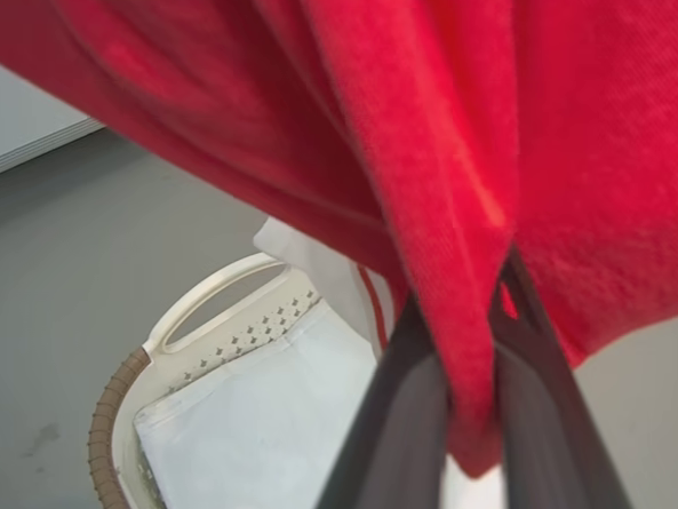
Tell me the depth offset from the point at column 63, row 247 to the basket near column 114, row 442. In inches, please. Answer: around -7.5 inches
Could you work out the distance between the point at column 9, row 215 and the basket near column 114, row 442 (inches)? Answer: around 12.5 inches
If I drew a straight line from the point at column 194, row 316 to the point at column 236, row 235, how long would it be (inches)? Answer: around 7.5 inches
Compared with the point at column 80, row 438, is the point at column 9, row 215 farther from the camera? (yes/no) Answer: yes
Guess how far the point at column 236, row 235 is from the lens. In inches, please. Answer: around 24.0 inches
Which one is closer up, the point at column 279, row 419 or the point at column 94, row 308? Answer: the point at column 279, row 419
